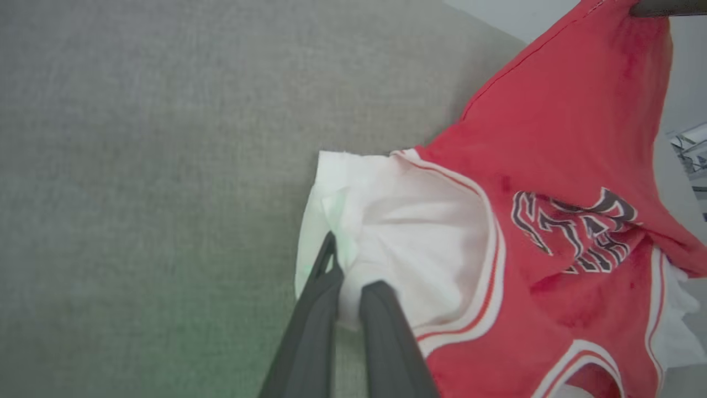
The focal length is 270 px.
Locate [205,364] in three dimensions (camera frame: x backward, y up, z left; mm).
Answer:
(-110, -72, 61)

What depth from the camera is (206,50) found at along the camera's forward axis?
6.19 inches

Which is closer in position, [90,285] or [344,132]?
[90,285]

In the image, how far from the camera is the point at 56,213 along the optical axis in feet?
0.350

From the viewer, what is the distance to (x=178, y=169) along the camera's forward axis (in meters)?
0.129

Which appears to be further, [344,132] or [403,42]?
[403,42]

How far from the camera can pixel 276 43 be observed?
17.7 centimetres

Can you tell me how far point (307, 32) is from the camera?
191 millimetres

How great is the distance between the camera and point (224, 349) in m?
0.114

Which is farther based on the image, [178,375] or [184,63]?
[184,63]

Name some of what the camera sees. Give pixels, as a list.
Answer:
- sleeve (420, 244)

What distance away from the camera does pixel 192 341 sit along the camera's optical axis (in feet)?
0.362

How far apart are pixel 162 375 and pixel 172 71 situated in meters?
0.147

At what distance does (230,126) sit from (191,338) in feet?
0.335

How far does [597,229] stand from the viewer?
23.4 cm

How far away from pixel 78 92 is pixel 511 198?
26.8cm

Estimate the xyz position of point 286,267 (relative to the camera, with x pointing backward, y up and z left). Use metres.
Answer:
(-0.131, -0.037, 0.032)
